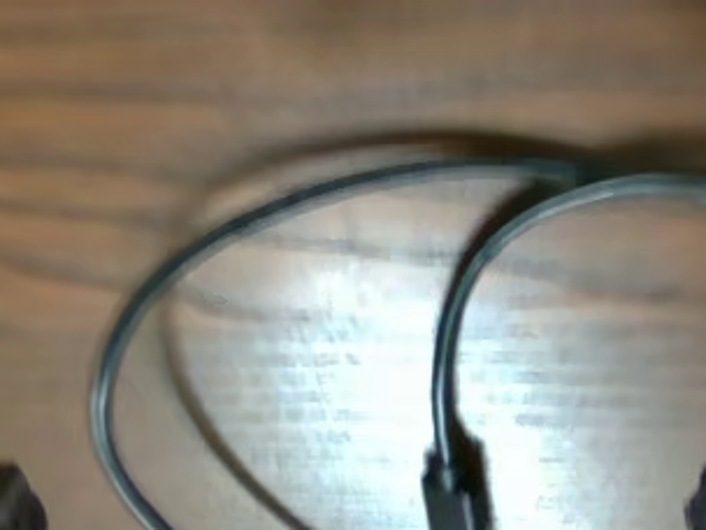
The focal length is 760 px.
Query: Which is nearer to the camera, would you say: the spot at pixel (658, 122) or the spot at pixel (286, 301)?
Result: The nearer one is the spot at pixel (658, 122).
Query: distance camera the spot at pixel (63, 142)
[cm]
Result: The spot at pixel (63, 142) sits about 17.7 centimeters away.
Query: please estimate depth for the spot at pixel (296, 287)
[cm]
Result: 17.9 centimeters from the camera.
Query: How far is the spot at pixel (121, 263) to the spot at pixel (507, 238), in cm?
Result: I'd say 9.3 centimeters.
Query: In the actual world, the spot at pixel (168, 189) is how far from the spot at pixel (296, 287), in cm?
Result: Close to 3.8 centimeters.
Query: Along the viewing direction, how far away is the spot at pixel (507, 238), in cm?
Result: 16.5 centimeters.
